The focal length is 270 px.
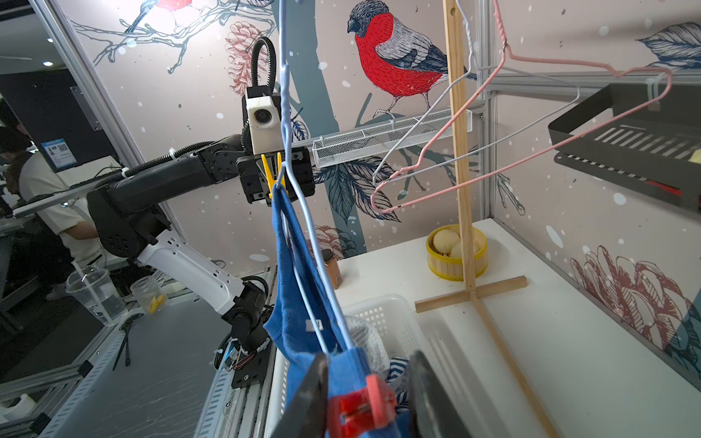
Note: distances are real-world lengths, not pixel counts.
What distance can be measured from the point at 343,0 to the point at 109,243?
71.9cm

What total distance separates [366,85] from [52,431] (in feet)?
3.446

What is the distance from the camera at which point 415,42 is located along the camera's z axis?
73.3 centimetres

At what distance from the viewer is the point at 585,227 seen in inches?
23.42

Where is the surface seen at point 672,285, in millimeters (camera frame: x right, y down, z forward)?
(569, 109, 446)

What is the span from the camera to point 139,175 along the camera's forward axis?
1.579 feet

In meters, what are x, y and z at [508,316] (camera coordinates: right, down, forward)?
(0.350, 0.200, 0.581)

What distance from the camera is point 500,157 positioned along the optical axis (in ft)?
2.743

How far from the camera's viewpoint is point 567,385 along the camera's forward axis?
44.7cm

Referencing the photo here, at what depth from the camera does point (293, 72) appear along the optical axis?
0.741m

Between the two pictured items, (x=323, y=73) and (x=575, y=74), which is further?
(x=323, y=73)

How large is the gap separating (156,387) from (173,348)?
101 millimetres

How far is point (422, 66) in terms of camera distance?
0.761m

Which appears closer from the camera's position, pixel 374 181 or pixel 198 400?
pixel 198 400

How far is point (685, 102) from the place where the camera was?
12.60 inches

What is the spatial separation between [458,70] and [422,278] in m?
0.492

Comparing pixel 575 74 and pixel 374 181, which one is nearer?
pixel 575 74

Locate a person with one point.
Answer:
(41, 189)
